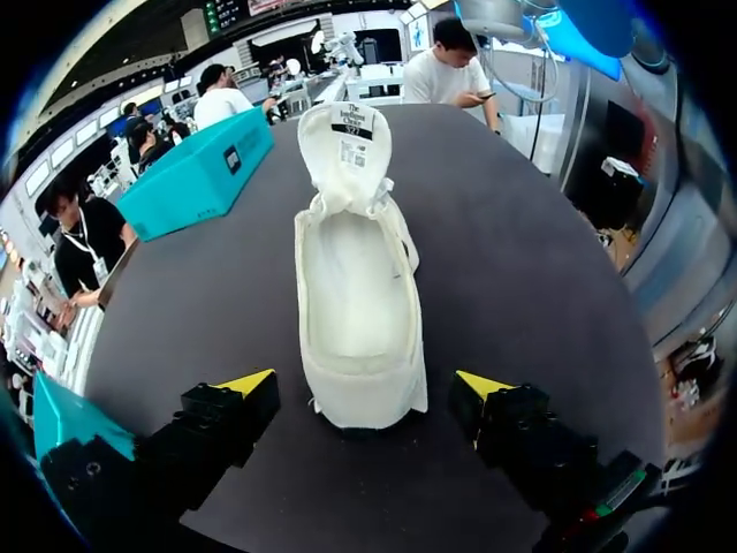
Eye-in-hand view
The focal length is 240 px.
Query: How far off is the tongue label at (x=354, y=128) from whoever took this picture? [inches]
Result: 6
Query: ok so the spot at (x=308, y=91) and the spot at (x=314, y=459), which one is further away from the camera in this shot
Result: spot at (x=308, y=91)
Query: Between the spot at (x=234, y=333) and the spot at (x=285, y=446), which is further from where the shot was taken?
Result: spot at (x=234, y=333)
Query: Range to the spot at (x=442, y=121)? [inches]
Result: 23
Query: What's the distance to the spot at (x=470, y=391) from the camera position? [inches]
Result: 3
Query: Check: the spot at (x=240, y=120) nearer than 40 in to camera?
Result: yes
